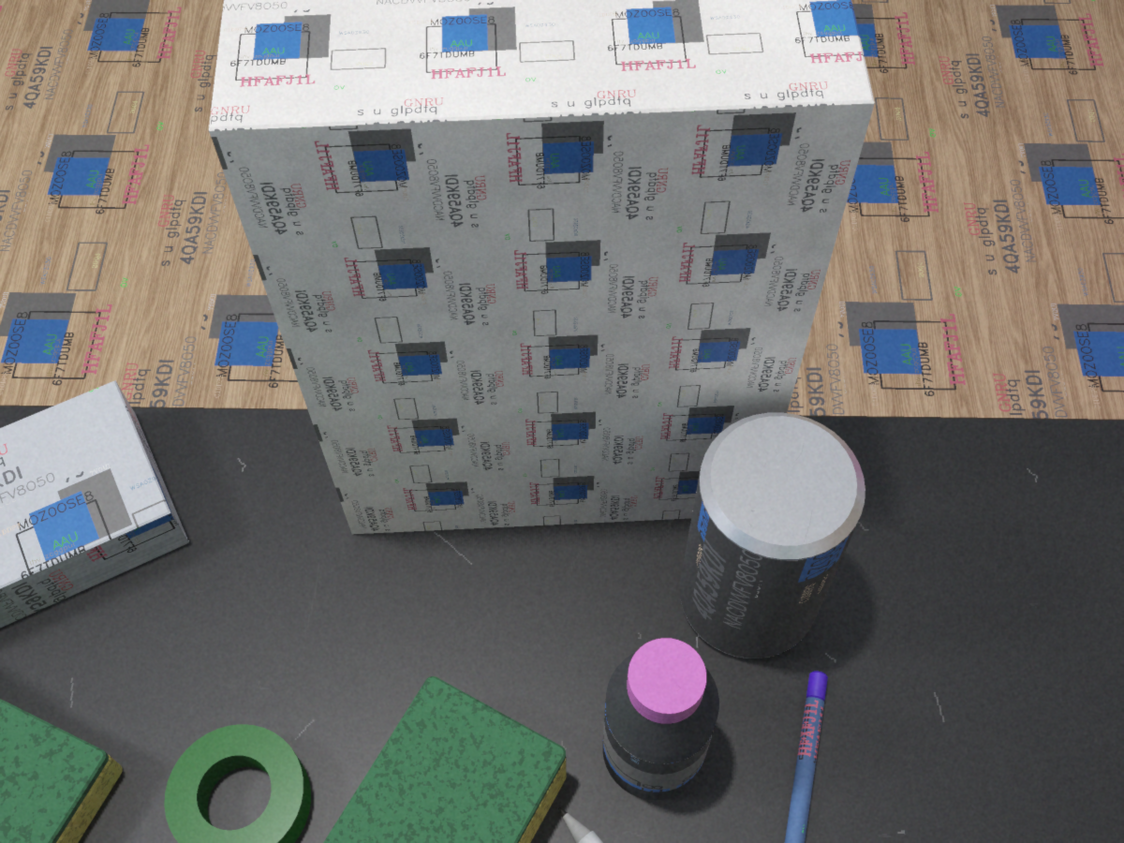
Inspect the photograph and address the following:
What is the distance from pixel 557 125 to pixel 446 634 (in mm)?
295

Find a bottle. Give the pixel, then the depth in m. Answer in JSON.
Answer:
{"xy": [658, 719], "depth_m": 0.497}

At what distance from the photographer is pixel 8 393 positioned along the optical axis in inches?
64.78

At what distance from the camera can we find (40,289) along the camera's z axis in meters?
1.725

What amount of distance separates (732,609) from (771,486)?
7.1cm

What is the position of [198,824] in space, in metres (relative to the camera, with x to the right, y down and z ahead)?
(-0.155, 0.172, 0.551)

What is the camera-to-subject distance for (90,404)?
0.636 m

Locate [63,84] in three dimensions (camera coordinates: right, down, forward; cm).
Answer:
(-73.5, -49.6, 190.9)

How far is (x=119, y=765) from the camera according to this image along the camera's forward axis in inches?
22.72

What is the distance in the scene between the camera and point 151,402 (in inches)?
64.46

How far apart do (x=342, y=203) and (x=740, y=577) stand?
0.735ft

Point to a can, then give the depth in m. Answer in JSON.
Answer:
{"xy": [768, 532], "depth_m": 0.504}

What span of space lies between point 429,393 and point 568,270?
98mm

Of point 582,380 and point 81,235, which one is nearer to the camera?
point 582,380

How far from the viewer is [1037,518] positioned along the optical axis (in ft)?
2.100

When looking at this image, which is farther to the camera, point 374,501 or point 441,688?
point 374,501

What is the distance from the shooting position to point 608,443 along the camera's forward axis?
1.869 ft

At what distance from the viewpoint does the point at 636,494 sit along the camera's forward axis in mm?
614

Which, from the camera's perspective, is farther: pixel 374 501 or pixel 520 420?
pixel 374 501
